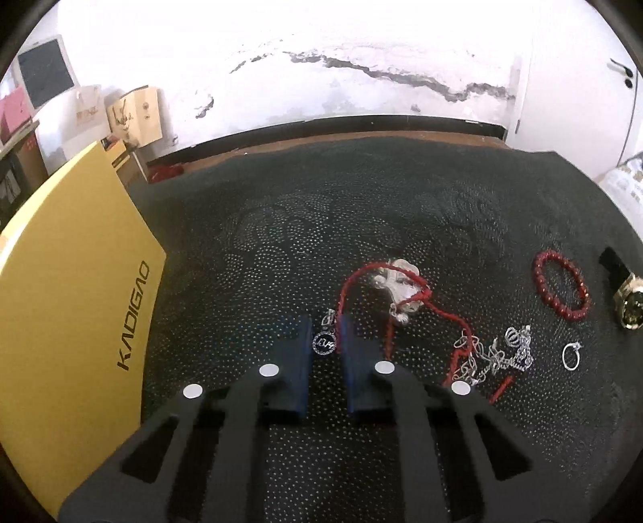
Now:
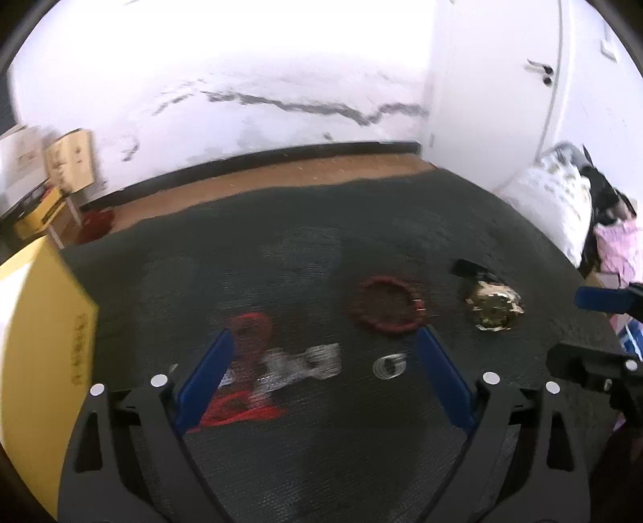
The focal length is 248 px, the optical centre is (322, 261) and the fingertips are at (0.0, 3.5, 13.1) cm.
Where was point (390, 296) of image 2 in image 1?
[560, 275]
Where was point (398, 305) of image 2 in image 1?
[568, 288]
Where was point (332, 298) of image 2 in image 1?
[515, 267]
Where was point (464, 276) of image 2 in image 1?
[606, 266]
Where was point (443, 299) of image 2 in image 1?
[593, 288]
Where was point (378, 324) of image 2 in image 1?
[561, 306]
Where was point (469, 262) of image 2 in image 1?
[613, 252]
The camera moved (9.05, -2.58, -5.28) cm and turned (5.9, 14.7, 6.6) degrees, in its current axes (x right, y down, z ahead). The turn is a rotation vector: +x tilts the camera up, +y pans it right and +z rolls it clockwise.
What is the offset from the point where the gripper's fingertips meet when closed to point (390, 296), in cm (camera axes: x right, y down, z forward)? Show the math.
Same point in image 1: (560, 275)
Lens distortion: too large to triangulate
Depth ≈ 22.5 cm
Right of the camera ≈ 6.4 cm
Down from the camera ≈ 3.3 cm
From the fingertips = (right, down, depth) − fingertips = (6.4, 3.3, 22.5) − (0.0, 3.5, 13.1) = (6.4, -0.2, 9.4) cm
Between the fingers? no
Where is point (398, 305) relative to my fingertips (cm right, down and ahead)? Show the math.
Same point in image 1: (568, 288)
Lens distortion: too large to triangulate
Depth ≈ 21.7 cm
Right of the camera ≈ 7.0 cm
Down from the camera ≈ 4.1 cm
From the fingertips = (right, down, depth) − fingertips = (7.0, 4.1, 21.7) − (0.0, 3.5, 13.1) = (7.0, 0.6, 8.6) cm
Between the fingers? no
